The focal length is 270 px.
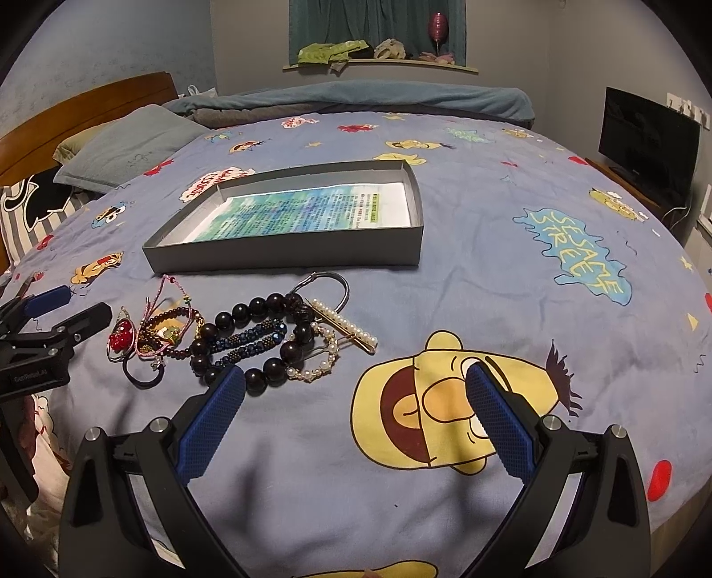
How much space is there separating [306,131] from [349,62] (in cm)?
163.8

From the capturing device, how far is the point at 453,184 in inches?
13.95

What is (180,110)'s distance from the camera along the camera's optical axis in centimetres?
100.0

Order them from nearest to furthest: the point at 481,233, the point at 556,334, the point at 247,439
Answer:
the point at 247,439 < the point at 556,334 < the point at 481,233

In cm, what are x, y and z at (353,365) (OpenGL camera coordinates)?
(0.1, -4.5, -16.2)

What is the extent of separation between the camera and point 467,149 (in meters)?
0.520

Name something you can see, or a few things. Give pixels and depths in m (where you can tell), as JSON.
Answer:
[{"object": "pearl bar clip", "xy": [344, 322], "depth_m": 0.179}, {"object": "large black-bead bracelet", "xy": [275, 372]}, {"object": "bed", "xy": [490, 249], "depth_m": 0.235}, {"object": "pearl bracelet", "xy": [317, 362]}, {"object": "grey pillow", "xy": [129, 149]}, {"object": "dark television", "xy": [645, 146]}]

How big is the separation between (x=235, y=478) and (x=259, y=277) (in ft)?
0.534

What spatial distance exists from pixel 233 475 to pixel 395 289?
0.547 ft

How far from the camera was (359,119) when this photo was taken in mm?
847

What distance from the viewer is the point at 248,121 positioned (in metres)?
1.019

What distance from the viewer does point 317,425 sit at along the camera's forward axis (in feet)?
0.460

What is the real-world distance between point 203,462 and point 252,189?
0.390 metres

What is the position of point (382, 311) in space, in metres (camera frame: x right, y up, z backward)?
(0.021, -0.013, -0.186)

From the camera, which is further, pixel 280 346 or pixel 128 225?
pixel 128 225

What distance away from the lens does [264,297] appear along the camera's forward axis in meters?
0.211

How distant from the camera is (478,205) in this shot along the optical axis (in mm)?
302

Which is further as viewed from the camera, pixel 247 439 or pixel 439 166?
pixel 439 166
